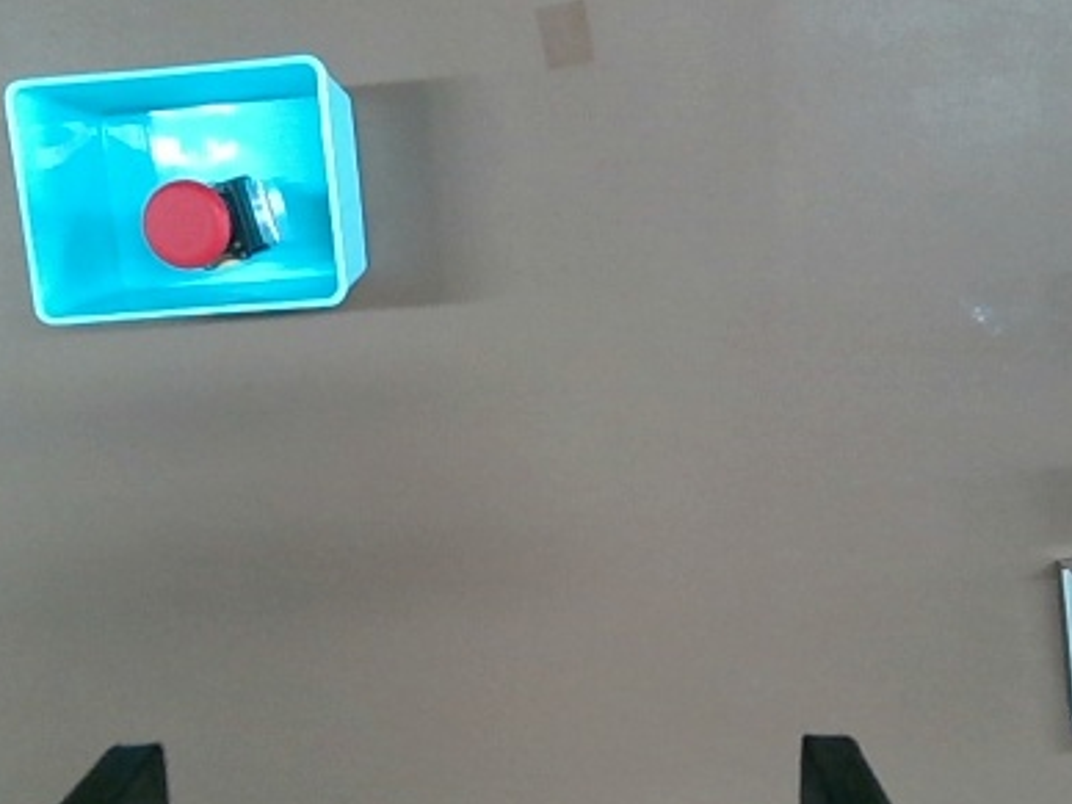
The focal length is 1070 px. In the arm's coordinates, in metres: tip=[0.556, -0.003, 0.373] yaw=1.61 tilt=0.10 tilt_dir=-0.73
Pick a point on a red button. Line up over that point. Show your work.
Red button: pixel (183, 211)
Going straight down, the gripper lands at: (592, 360)
Error right in the image ≈ -0.173 m
Error up in the image ≈ 0.081 m
Image right, in the arm's axes = (cos(yaw), sin(yaw)) = (cos(1.61), sin(1.61)) = (-0.039, 0.999)
Image up, in the arm's axes = (-sin(yaw), cos(yaw)) = (-0.999, -0.039)
Move = error right * image right + error up * image up = -0.173 * (-0.039, 0.999) + 0.081 * (-0.999, -0.039) = (-0.074, -0.176) m
Target = tip + move = (0.556, -0.003) + (-0.074, -0.176) = (0.482, -0.179) m
Length of the move = sqrt((-0.074)^2 + (-0.176)^2) = 0.191 m
Lined up to begin with (within 0.02 m)? 0.191 >= 0.02, so no
